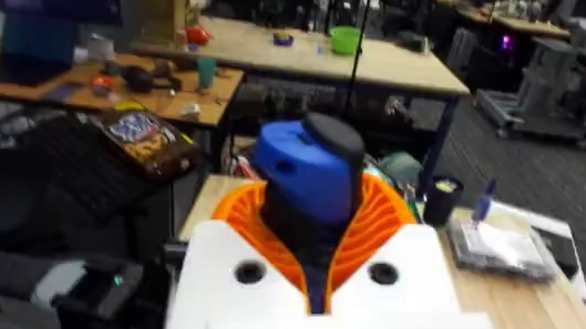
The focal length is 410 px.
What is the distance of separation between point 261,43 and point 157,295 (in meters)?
2.371

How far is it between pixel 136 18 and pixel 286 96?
112.5 cm

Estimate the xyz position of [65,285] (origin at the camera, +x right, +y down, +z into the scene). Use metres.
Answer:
(-0.224, 0.119, 0.405)

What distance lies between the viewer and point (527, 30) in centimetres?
416.4

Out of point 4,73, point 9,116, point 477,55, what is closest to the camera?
point 4,73

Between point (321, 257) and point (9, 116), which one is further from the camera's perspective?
point (9, 116)

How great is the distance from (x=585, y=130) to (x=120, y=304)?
436.3 cm

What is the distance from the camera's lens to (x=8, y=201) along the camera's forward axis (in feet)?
4.560

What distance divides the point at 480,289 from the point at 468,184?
221.8 centimetres

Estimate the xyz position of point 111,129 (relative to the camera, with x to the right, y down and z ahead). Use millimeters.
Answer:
(-434, -85, 981)

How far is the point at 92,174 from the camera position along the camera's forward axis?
0.899 metres

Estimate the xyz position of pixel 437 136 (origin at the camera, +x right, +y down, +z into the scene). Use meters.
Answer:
(0.803, -0.155, 2.235)

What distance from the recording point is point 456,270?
30.40 inches

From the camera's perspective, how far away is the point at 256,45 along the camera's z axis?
8.239 ft

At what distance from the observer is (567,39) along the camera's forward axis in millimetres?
4146

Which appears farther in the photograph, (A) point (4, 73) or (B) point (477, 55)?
(B) point (477, 55)

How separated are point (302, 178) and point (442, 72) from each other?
2.567 metres

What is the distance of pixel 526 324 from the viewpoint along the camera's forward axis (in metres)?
0.676

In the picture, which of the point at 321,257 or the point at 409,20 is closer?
the point at 321,257

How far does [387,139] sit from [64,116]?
65.04 inches

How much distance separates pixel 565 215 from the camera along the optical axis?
2557 mm

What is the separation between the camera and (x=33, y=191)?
4.767 feet

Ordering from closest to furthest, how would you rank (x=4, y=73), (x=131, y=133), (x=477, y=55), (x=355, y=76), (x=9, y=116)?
(x=131, y=133) → (x=4, y=73) → (x=355, y=76) → (x=9, y=116) → (x=477, y=55)
